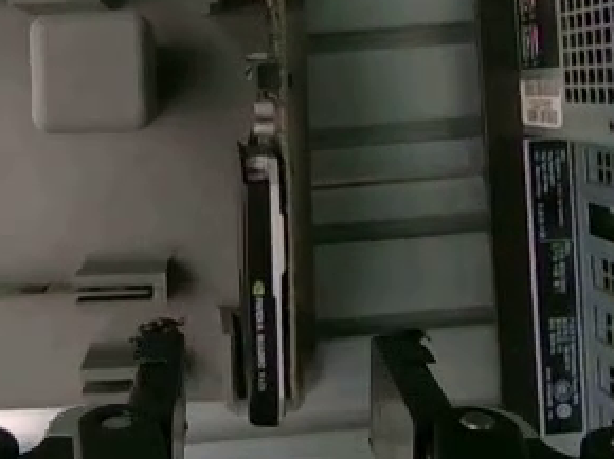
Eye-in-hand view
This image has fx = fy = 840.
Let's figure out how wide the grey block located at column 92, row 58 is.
29mm
